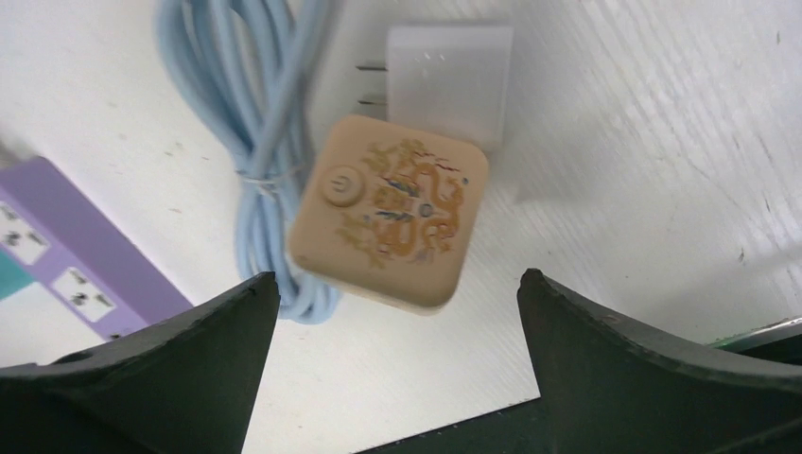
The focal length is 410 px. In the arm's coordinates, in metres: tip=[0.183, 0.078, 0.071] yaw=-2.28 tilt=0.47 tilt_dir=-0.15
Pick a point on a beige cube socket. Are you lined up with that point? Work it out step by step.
Beige cube socket: pixel (388, 208)
Where the gripper would land: (397, 271)
Offset right in the image ≈ -0.004 m
Offset up in the image ≈ 0.024 m
Image right, in the arm's axes = (cos(yaw), sin(yaw)) = (cos(-2.28), sin(-2.28)) = (-0.651, -0.759)
Image up, in the arm's axes = (-sin(yaw), cos(yaw)) = (0.759, -0.651)
Move = offset right × image right + offset up × image up = -0.004 × (-0.651, -0.759) + 0.024 × (0.759, -0.651) = (0.021, -0.013) m
Goal = tip + move = (0.183, 0.078) + (0.021, -0.013) = (0.204, 0.065) m
Length of the move = √(0.021² + (-0.013)²) = 0.025 m
Lined up (within 0.02 m)? 0.025 ≥ 0.02, so no
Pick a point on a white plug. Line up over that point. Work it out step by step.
White plug: pixel (449, 80)
Where the gripper would land: (397, 271)
Offset right in the image ≈ 0.009 m
Offset up in the image ≈ 0.059 m
Image right, in the arm's axes = (cos(yaw), sin(yaw)) = (cos(-2.28), sin(-2.28)) = (-0.651, -0.759)
Image up, in the arm's axes = (-sin(yaw), cos(yaw)) = (0.759, -0.651)
Move = offset right × image right + offset up × image up = 0.009 × (-0.651, -0.759) + 0.059 × (0.759, -0.651) = (0.039, -0.045) m
Goal = tip + move = (0.183, 0.078) + (0.039, -0.045) = (0.222, 0.033) m
Length of the move = √(0.039² + (-0.045)²) = 0.060 m
Lined up before moving (within 0.02 m)? 0.060 ≥ 0.02, so no
